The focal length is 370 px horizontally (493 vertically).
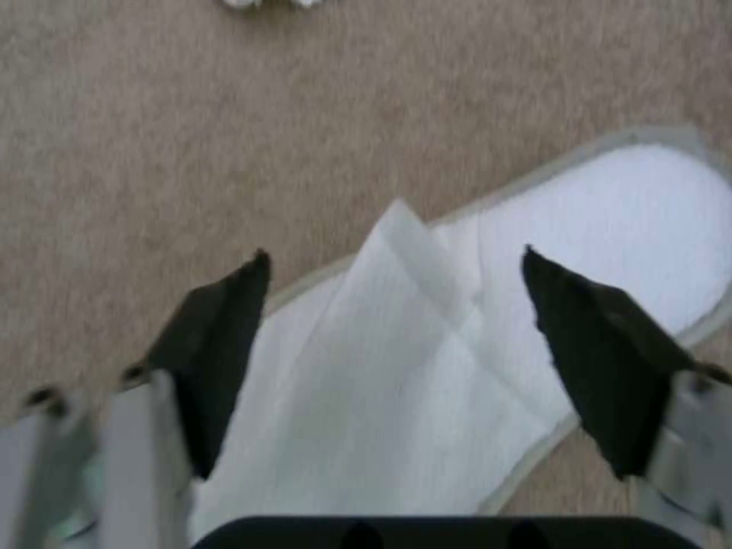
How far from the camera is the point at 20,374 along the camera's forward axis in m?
0.182

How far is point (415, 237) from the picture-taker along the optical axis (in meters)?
0.149

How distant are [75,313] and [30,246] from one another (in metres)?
0.045

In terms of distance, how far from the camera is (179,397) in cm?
7.8

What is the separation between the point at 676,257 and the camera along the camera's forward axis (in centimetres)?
16.9

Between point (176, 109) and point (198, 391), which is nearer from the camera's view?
point (198, 391)

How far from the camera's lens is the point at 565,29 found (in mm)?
254

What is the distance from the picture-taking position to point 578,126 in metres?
0.227

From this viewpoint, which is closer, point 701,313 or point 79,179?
point 701,313

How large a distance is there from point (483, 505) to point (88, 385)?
18.9 cm

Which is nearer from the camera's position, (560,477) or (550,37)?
(560,477)

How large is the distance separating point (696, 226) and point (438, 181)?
0.399 feet

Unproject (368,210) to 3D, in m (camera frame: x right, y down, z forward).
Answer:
(0.001, -0.028, 0.209)

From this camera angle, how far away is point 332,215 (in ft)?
0.684

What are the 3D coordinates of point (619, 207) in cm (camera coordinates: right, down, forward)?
(12.1, -2.5, 17.8)

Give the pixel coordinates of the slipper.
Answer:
[610, 221]

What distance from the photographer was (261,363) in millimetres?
166

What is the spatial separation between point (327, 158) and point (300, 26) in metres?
0.088
